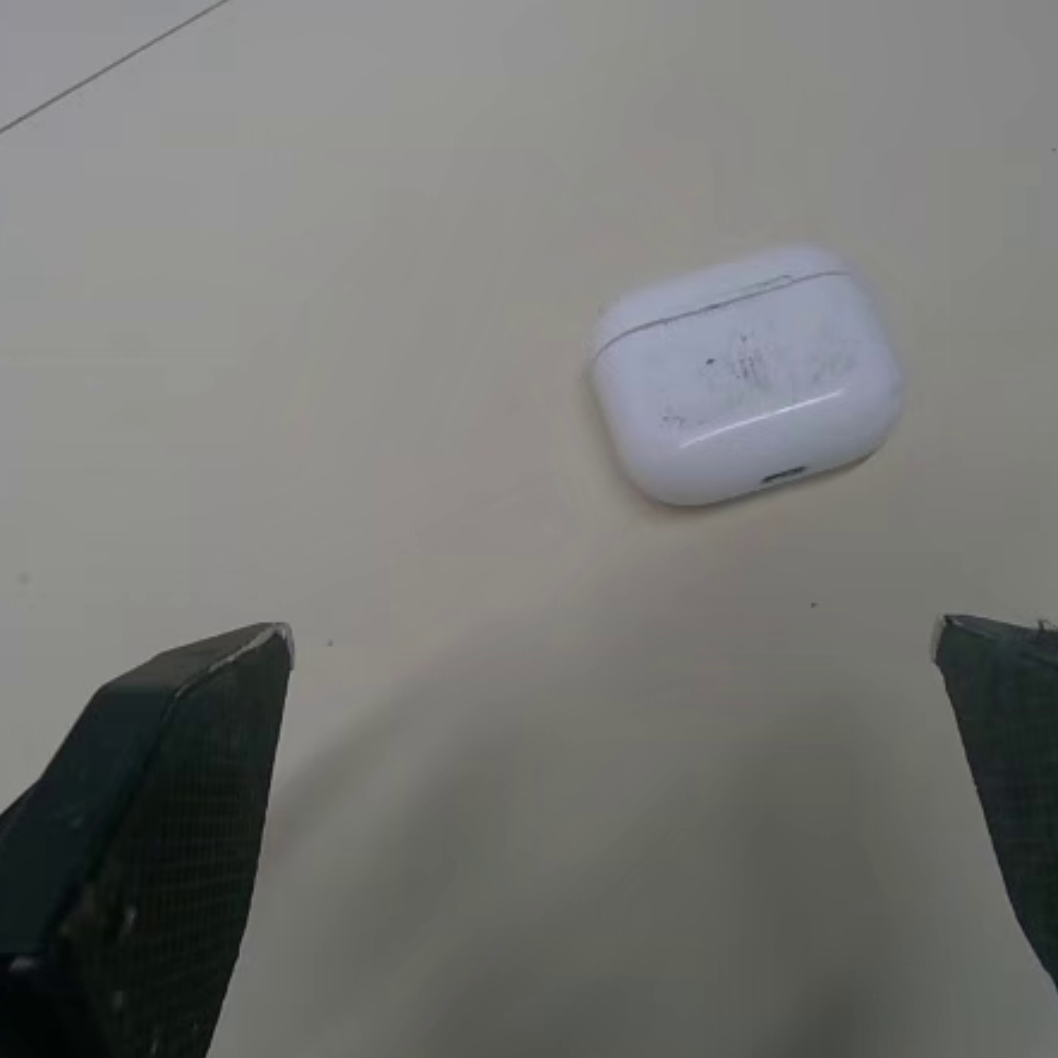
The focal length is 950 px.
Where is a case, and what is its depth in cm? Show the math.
Pixel: (748, 379)
Edges: (604, 421), (887, 333)
Apparent size = √((887 − 604)² + (421 − 333)²) = 296 px
Physical size ≈ 4.8 cm
Distance from the camera = focal length × physical size / apparent size = 950 × 4.8 / 296 = 15.4 cm
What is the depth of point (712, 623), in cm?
15.3
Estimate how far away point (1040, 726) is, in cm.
8.2
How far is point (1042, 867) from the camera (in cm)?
8.1
